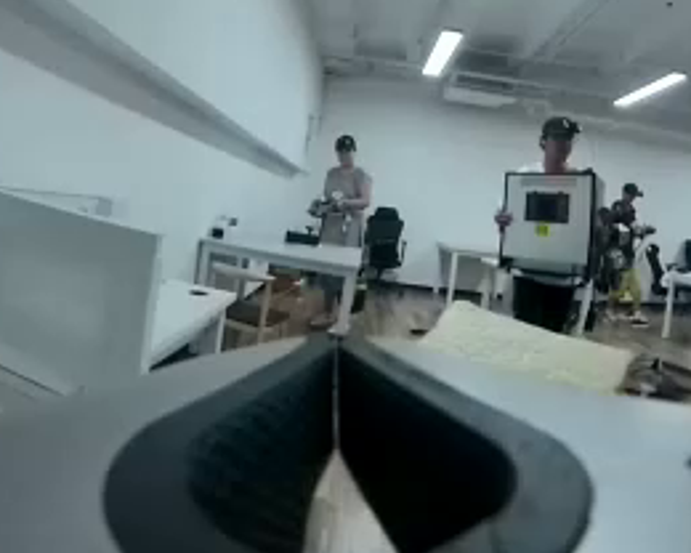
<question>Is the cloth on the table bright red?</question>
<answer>No, it's pale yellow.</answer>
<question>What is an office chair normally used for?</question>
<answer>It is used for sitting at a desk.</answer>
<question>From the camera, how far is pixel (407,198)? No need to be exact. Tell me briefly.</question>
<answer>Maybe 18 feet.</answer>
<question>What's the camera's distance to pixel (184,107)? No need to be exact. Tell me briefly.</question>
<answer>The depth is 6 feet.</answer>
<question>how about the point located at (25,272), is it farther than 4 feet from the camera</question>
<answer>No</answer>
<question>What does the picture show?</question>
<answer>A gripper's view of a white-walled room with tables, a chair and several people wearing dark caps, one of them holding up a large panel.</answer>
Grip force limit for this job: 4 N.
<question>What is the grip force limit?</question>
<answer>4 N.</answer>
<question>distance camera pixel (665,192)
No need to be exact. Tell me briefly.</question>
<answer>Maybe 17 feet.</answer>
